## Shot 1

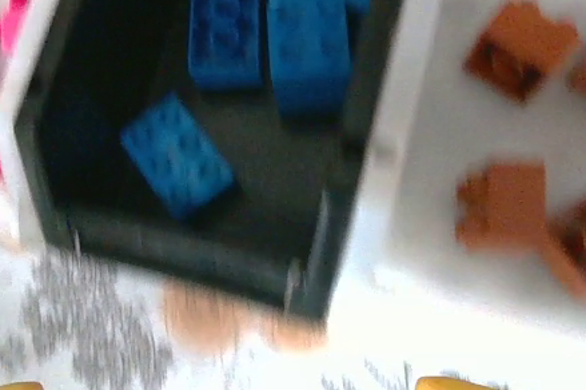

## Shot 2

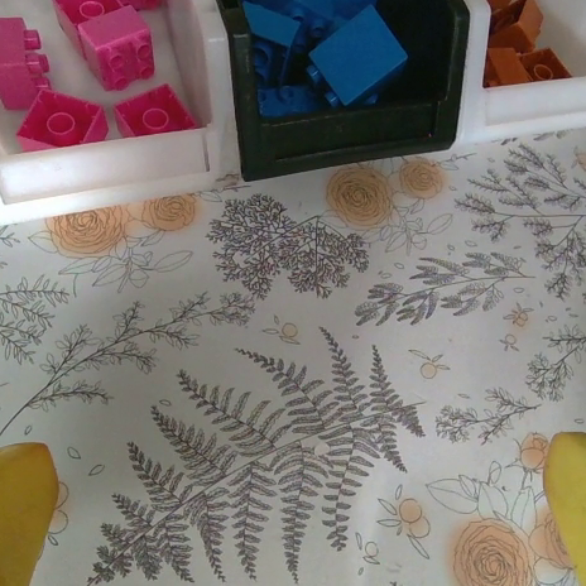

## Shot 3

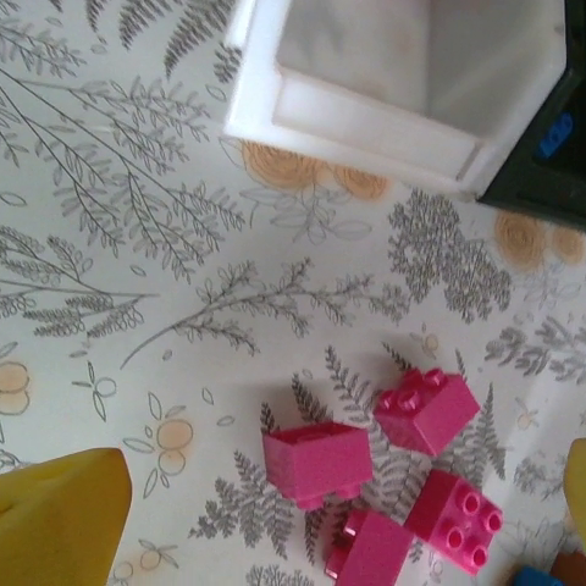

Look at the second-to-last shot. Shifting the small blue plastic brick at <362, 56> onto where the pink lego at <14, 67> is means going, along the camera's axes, 17cm to the left, 1cm down and 0cm back.
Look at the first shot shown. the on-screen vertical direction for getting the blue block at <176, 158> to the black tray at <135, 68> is up
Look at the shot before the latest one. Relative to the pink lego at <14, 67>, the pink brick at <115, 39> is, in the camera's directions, 4cm to the right, 2cm up and 1cm forward.
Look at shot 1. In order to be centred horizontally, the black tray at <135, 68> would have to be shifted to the right.
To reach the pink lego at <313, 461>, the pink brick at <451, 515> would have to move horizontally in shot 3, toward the left.
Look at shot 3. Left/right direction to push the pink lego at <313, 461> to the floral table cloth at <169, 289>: left.
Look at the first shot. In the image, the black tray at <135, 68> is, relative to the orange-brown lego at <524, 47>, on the left.
